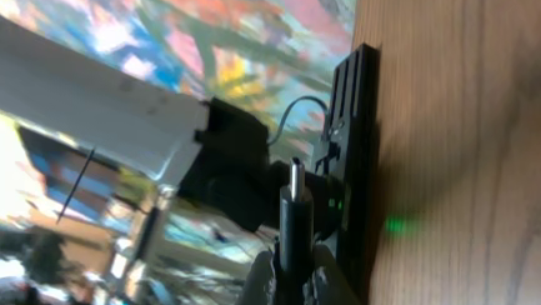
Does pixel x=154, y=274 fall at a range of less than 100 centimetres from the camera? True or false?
False
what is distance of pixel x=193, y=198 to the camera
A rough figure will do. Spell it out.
Thirty-two centimetres
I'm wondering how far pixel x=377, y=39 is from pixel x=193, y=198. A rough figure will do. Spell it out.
Thirty centimetres
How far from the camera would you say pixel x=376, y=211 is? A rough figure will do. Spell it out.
Thirty-six centimetres
